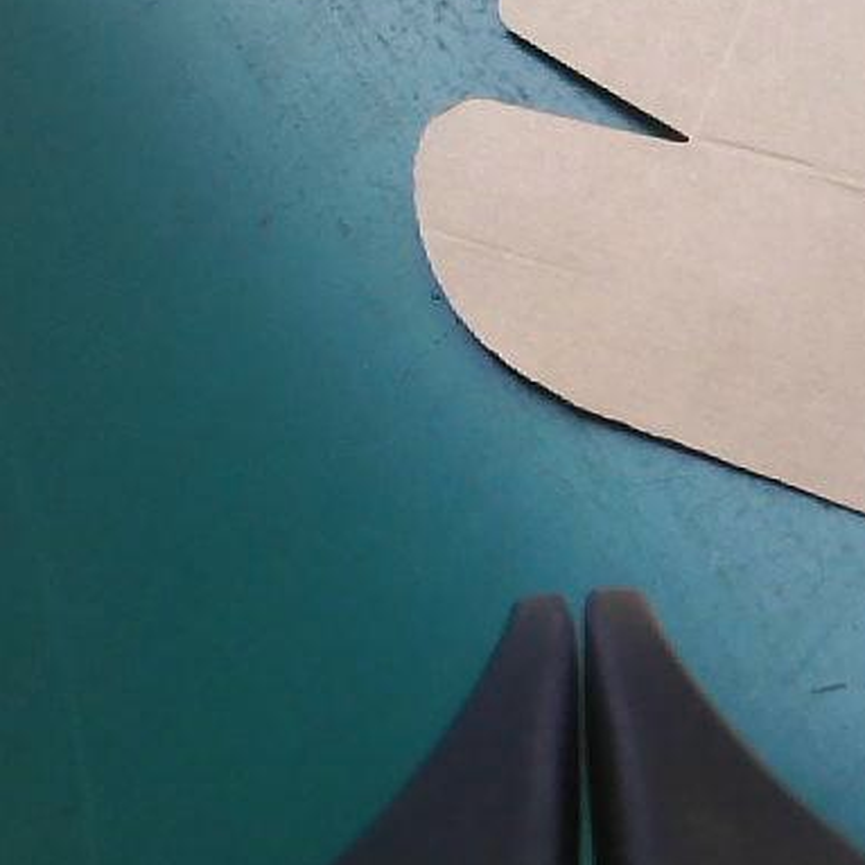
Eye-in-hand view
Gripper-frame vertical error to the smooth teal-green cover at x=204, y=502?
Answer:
down 101 mm
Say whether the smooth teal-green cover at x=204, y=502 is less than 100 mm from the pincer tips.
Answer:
no
